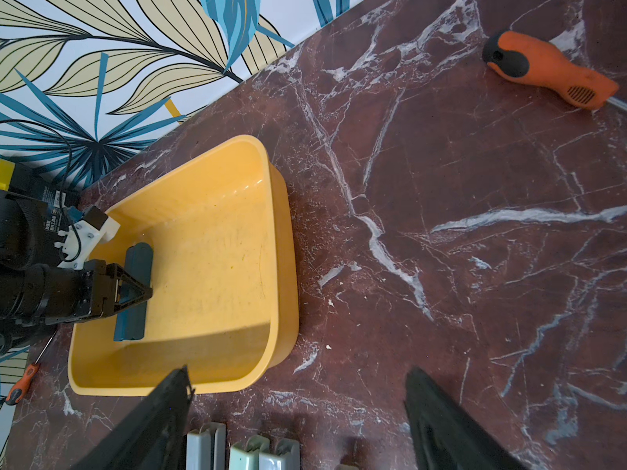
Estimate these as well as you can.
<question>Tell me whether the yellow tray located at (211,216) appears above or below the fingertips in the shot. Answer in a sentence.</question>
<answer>The yellow tray located at (211,216) appears above the fingertips in the shot.</answer>
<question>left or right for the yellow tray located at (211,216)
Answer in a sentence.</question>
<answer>Relative to the end effector, the yellow tray located at (211,216) falls on the left.</answer>
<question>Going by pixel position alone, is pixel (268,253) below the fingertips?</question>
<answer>No.</answer>
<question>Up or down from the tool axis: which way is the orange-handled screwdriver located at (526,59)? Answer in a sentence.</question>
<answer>For pointing at the orange-handled screwdriver located at (526,59), the required vertical shift in the tool frame is up.</answer>
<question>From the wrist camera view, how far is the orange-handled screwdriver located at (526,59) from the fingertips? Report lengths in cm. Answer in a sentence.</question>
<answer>The distance separating the orange-handled screwdriver located at (526,59) from the fingertips is 29.4 centimeters.</answer>
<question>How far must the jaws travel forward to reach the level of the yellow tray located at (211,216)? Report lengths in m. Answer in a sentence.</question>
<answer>The fingertips would draw even with the yellow tray located at (211,216) after a forward move of 0.305 meters.</answer>
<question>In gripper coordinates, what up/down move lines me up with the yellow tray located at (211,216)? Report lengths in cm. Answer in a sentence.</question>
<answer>The gripper's vertical error to the yellow tray located at (211,216), expressed in its own frame, is 7.3 centimeters down.</answer>
